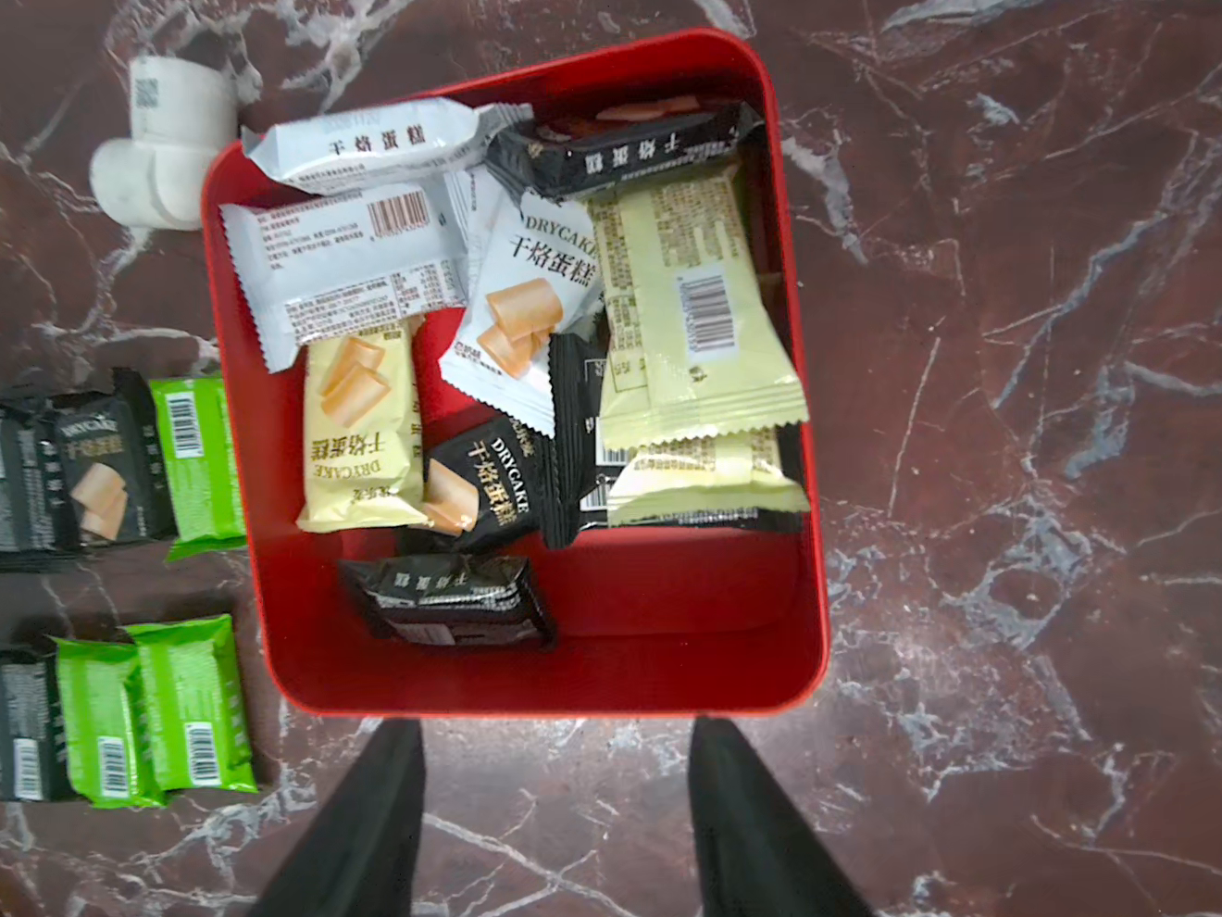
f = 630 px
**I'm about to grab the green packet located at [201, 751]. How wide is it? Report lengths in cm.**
4.6 cm

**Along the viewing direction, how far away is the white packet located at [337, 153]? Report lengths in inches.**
7.3 in

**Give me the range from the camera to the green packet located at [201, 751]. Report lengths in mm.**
282 mm

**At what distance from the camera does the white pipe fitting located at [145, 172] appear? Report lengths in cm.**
24.3 cm

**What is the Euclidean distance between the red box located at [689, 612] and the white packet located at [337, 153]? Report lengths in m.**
0.192 m

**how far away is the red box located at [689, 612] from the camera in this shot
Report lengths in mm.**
238 mm

